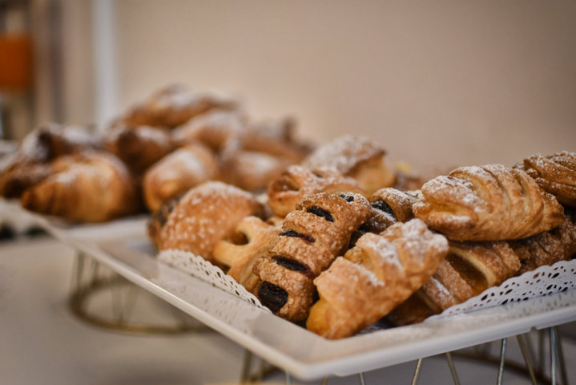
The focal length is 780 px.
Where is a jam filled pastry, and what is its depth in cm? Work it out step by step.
Position in the image: (487, 204)
Opposite edges: (416, 201), (562, 208)
Apparent size = sqrt((562 - 416)**2 + (208 - 201)**2) = 146 px
Actual size ~ 10.0 cm
Depth = focal length * actual size / apparent size = 780 * 10.0 / 146 = 53.4 cm
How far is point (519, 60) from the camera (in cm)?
66.2
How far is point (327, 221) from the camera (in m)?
0.541
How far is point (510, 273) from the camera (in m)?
0.547
